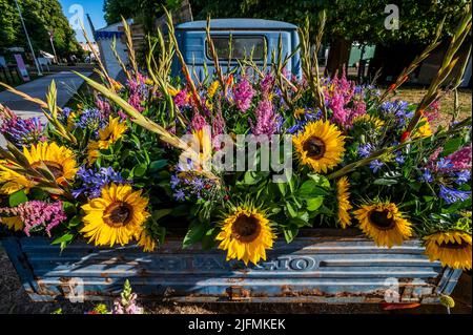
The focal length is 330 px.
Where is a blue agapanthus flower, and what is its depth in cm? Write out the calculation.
Pixel: (97, 181)
Edges: (73, 190), (120, 174)
Span in the image = sqrt((120 - 73)^2 + (190 - 174)^2) = 50 px
Physical span: about 13.7 cm
Distance from the camera = focal length * physical span / span in the image = 330 * 13.7 / 50 = 90.4 cm
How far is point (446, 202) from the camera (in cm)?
91.3
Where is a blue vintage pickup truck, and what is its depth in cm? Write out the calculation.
Pixel: (240, 43)
Edges: (179, 46), (297, 40)
Span in the image = sqrt((297 - 179)^2 + (46 - 40)^2) = 118 px
Physical span: about 105.1 cm
Distance from the camera = focal length * physical span / span in the image = 330 * 105.1 / 118 = 293.9 cm
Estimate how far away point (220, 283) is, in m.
1.079
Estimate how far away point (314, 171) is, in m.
0.949
